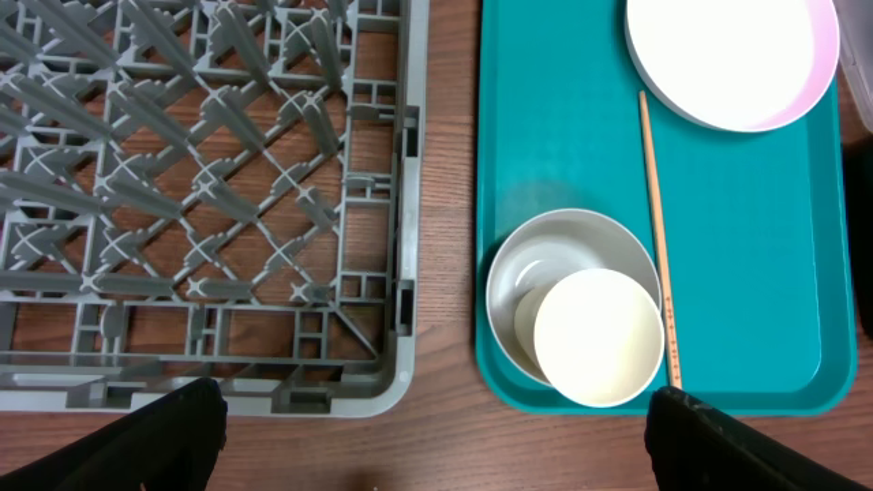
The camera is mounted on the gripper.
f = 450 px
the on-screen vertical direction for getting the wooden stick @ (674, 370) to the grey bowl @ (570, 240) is up
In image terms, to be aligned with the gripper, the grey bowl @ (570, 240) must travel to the left.
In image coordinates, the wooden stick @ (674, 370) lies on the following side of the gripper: right.
